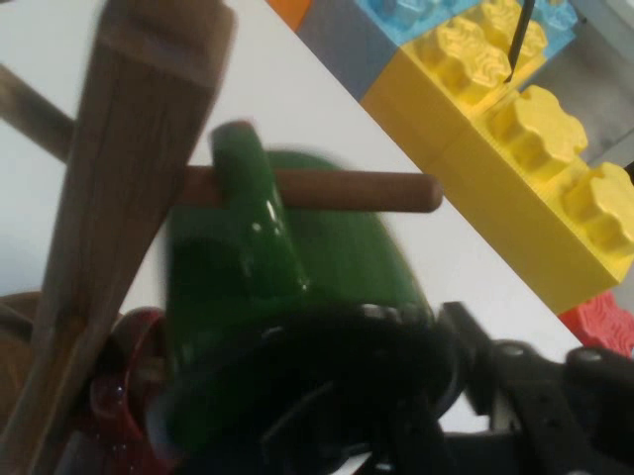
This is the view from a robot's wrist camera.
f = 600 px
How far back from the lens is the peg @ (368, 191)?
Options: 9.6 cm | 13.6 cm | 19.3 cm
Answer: 13.6 cm
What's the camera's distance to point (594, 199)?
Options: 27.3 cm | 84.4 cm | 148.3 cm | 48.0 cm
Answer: 84.4 cm
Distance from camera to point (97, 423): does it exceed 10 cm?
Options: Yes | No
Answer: Yes
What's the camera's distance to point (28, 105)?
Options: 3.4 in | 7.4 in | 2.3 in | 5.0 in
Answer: 5.0 in
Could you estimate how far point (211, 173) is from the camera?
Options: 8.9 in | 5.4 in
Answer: 5.4 in
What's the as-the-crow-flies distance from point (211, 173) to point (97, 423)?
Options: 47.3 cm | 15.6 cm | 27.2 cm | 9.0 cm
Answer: 15.6 cm
